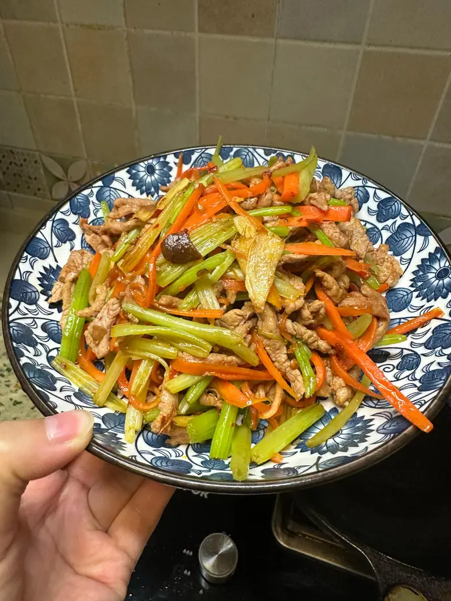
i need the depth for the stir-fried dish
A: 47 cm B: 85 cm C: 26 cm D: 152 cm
C
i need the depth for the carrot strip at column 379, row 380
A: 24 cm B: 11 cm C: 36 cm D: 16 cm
A
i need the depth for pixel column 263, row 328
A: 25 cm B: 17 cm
A
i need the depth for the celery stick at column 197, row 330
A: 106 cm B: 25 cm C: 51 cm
B
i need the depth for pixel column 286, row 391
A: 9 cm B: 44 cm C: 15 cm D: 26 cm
D
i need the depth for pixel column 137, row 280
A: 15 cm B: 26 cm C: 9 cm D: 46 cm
B
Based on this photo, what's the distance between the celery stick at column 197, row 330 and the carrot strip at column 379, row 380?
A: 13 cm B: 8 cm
B
